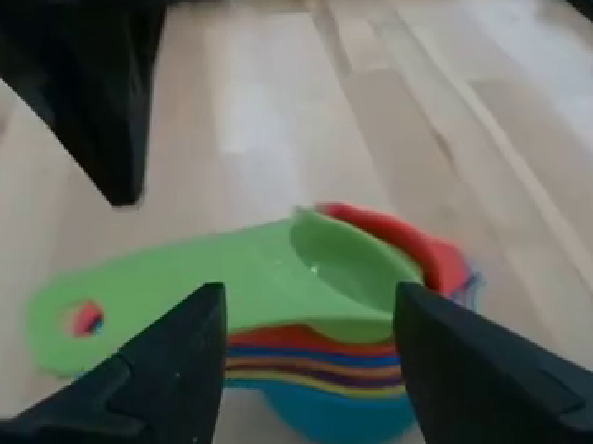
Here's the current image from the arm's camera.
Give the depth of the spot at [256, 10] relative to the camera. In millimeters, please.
475 mm
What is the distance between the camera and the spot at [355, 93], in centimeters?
39.0 cm
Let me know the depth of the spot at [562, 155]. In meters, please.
0.346 m
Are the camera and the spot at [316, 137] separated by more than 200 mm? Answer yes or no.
yes
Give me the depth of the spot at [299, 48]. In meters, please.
0.431 m
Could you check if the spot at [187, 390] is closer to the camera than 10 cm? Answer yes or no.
yes
